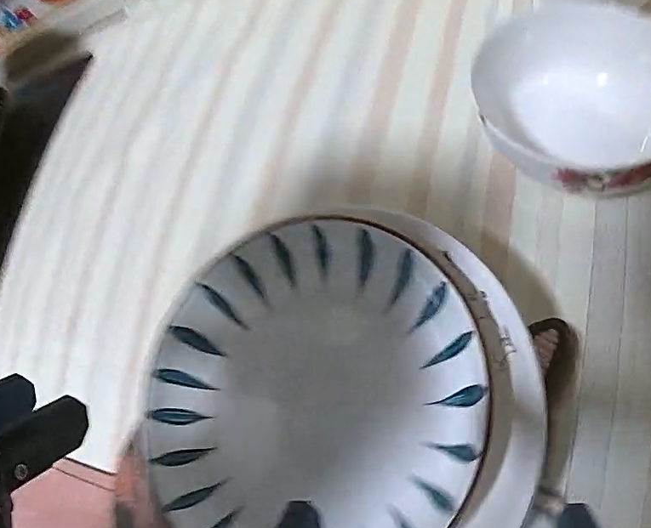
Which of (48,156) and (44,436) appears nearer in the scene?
(44,436)

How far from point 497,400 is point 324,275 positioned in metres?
0.10

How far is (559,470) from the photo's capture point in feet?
0.66

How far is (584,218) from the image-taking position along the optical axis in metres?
0.24

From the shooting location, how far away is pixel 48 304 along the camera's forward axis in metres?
0.39

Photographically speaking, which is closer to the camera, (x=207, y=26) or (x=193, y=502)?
(x=193, y=502)

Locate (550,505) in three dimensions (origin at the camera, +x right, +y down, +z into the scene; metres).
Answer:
(0.096, 0.103, 0.195)

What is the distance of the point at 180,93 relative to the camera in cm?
41.4

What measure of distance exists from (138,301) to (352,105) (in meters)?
0.19

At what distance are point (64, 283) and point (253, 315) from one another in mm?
214

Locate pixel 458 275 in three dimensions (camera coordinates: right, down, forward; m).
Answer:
(0.054, 0.004, 0.212)

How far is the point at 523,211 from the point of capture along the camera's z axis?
0.832 ft

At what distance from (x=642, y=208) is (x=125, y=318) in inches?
12.53

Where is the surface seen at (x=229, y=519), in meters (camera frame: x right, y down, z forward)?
(-0.050, 0.117, 0.228)

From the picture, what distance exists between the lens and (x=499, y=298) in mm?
203

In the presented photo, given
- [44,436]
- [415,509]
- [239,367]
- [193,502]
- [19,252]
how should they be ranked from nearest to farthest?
[44,436], [415,509], [193,502], [239,367], [19,252]

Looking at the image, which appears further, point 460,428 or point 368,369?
point 368,369

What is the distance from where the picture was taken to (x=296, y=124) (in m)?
0.34

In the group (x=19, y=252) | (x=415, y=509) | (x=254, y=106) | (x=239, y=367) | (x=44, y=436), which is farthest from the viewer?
(x=19, y=252)

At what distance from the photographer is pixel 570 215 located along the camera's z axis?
0.797 ft

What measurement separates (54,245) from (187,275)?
176 mm

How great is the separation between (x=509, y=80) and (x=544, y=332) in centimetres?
15.2

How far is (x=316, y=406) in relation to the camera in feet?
0.81
